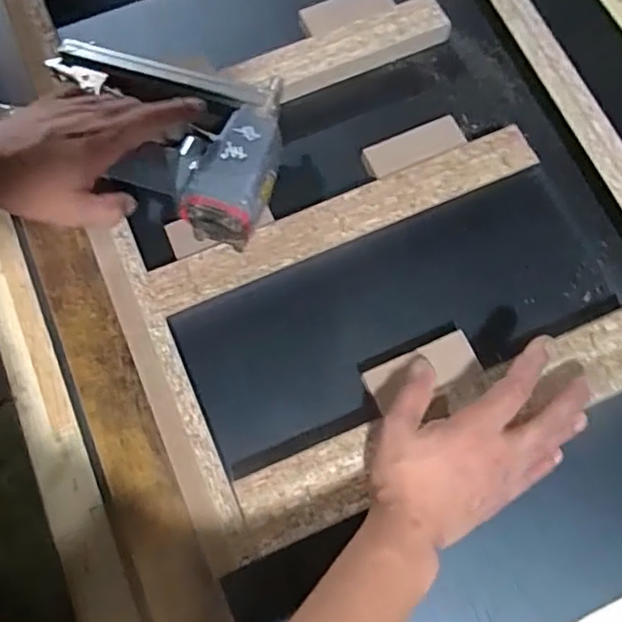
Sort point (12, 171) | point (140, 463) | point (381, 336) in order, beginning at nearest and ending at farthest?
1. point (12, 171)
2. point (140, 463)
3. point (381, 336)

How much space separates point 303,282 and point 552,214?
0.204 m

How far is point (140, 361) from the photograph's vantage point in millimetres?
416

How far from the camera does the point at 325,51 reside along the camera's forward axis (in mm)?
494

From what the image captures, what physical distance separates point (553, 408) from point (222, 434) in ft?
0.741

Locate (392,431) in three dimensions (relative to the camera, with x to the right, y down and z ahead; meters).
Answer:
(0.051, 0.076, 0.366)

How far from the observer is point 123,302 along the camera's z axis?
0.430 meters

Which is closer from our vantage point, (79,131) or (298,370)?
(79,131)

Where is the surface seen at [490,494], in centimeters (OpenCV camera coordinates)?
(11.4, 11.7, 37.0)

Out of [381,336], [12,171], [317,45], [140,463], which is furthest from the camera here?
[317,45]

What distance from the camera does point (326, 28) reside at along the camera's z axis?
19.77 inches

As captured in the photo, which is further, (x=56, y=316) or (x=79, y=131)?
(x=56, y=316)

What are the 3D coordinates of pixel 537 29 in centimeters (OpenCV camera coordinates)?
(19.4, -24.2, 50.1)

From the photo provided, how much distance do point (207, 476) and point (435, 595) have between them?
0.572 ft

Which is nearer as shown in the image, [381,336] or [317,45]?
[381,336]

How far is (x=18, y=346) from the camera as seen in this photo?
450 millimetres

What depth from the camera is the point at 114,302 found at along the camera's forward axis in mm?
431

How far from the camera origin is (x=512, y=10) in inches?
19.95

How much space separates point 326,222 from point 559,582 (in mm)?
301

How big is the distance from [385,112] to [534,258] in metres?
0.178

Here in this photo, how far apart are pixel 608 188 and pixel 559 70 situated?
0.114 metres

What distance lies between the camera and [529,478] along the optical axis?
0.389 m

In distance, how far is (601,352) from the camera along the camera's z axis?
41.3cm
